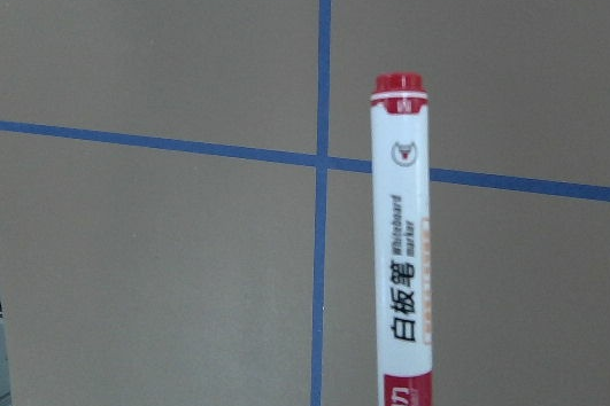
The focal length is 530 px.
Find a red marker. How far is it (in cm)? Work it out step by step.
Pixel: (399, 103)
Edges: (376, 262), (430, 261)
Span in pixels = sqrt((430 - 376)^2 + (262 - 261)^2) = 54 px
Physical span ≈ 1.4 cm
Depth = focal length * physical span / span in pixels = 530 * 1.4 / 54 = 13.7 cm
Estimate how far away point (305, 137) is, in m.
0.435
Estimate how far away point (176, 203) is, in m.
0.494
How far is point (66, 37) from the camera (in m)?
0.502
